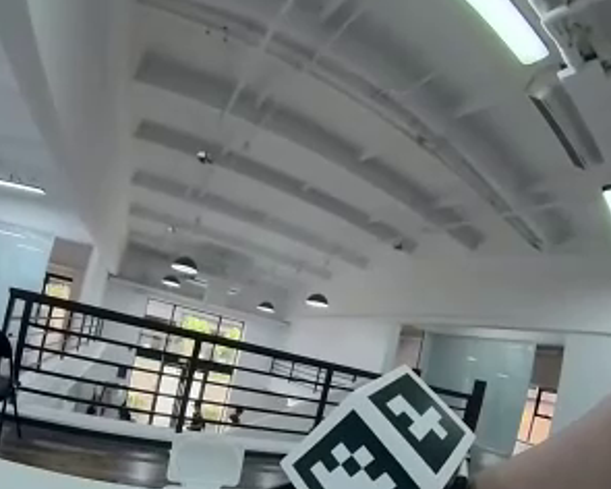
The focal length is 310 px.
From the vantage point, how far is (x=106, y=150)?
3323mm

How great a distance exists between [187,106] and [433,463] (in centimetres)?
437.6

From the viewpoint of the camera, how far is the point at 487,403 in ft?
16.131

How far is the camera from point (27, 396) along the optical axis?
66.80 inches

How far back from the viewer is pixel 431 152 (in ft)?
10.522

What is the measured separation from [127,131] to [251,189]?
7.033ft

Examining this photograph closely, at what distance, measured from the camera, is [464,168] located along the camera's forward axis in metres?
3.318

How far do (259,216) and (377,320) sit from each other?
2952 millimetres

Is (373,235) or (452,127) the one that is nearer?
(452,127)

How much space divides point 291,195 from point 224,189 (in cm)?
123.9

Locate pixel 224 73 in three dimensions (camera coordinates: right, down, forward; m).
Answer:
(-0.768, -1.818, 3.218)

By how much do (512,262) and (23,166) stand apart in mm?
8093

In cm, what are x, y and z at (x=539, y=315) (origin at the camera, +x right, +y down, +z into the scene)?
(356.7, 84.0, 425.9)

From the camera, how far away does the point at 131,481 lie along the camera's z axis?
1.278m

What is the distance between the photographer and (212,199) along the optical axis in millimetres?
5736

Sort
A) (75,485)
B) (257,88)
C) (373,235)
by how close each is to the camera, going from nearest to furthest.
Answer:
(75,485) → (257,88) → (373,235)

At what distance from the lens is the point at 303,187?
5212 mm

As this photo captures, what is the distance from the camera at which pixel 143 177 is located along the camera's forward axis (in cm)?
522.5

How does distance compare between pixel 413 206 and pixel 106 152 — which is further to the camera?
pixel 413 206

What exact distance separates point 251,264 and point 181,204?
5.872 ft

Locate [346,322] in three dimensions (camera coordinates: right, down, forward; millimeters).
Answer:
(829, 1468, 5991)

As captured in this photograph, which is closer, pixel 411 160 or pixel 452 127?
pixel 452 127

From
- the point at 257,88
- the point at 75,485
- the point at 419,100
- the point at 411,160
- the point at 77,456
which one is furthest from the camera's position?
the point at 411,160
